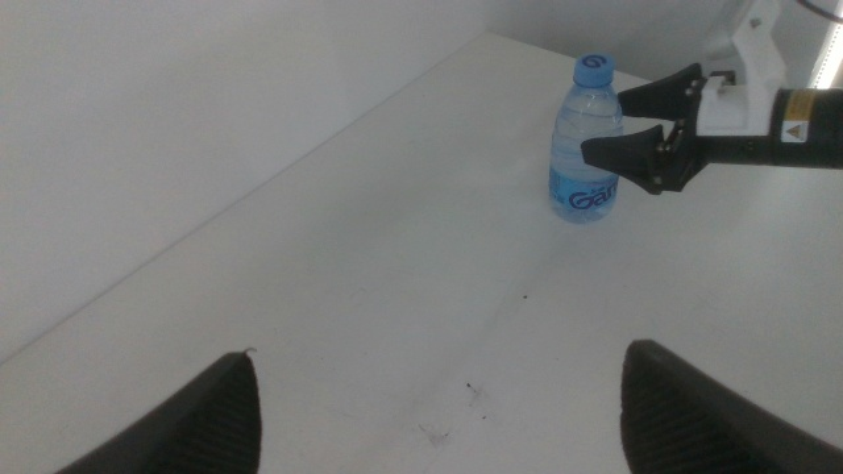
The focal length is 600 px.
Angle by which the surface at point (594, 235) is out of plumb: 90°
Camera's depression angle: 45°
